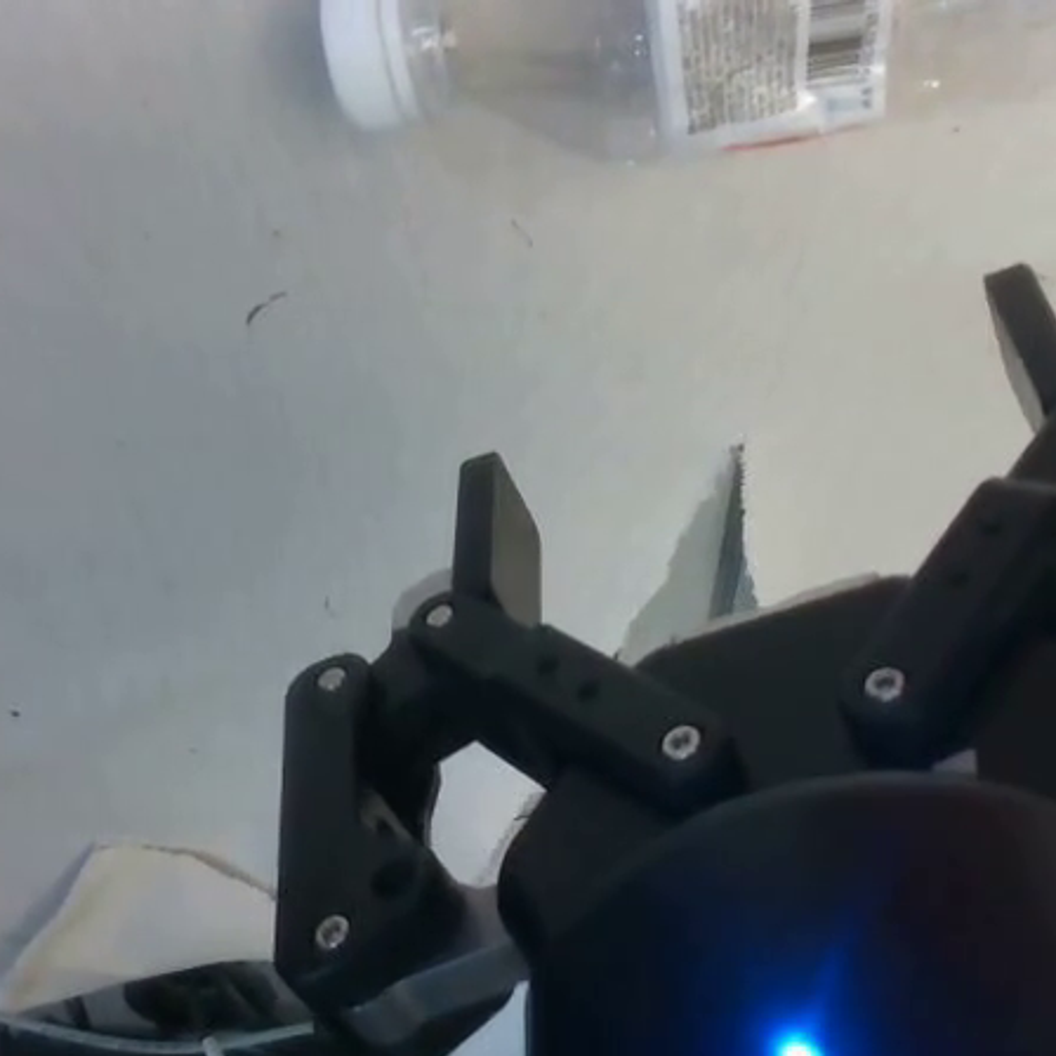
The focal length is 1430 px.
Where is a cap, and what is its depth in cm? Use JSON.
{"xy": [368, 71], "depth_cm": 32.2}
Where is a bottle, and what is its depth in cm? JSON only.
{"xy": [630, 81], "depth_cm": 37.5}
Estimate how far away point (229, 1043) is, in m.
0.677
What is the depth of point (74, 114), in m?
0.373
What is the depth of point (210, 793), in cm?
58.6
